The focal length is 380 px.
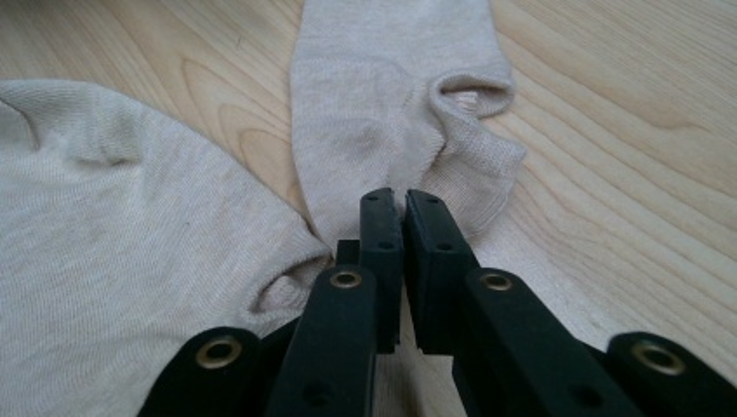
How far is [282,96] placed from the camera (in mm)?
143

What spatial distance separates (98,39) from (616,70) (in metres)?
0.213

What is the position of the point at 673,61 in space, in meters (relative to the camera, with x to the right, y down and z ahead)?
(0.125, -0.060, 0.153)

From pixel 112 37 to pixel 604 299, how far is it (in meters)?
0.207

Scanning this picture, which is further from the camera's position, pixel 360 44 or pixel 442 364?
pixel 360 44

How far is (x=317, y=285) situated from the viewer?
6.8 cm

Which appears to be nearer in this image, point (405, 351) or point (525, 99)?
point (405, 351)

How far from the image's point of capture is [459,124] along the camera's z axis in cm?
11.2

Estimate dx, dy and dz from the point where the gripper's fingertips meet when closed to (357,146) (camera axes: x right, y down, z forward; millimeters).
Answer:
(-12, -26, 5)

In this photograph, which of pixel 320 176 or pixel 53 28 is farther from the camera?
pixel 53 28

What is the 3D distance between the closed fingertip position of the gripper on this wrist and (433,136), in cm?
3.0

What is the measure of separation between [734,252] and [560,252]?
0.054 m

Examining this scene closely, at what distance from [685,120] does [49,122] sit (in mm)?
234

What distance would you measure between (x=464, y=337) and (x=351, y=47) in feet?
0.399

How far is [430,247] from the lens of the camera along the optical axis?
7.5 cm

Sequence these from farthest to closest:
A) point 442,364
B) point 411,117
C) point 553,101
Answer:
point 553,101
point 411,117
point 442,364

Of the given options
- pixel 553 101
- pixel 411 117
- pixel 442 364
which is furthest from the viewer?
pixel 553 101

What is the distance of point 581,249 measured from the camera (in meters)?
0.117

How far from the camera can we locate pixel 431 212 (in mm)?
88

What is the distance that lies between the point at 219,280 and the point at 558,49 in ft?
0.515

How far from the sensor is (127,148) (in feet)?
0.432

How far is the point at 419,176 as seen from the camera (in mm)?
108

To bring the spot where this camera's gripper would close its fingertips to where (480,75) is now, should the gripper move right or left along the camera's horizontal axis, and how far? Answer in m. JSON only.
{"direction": "right", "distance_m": 0.030}

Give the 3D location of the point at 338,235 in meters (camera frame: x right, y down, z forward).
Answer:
(-0.008, 0.007, 0.101)

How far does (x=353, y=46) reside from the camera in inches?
5.94

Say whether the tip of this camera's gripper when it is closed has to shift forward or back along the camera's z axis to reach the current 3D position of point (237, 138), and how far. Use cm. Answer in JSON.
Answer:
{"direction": "forward", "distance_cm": 2.2}

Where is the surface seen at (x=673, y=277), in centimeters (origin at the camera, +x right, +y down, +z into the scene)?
(9.2, 2.1, 11.3)
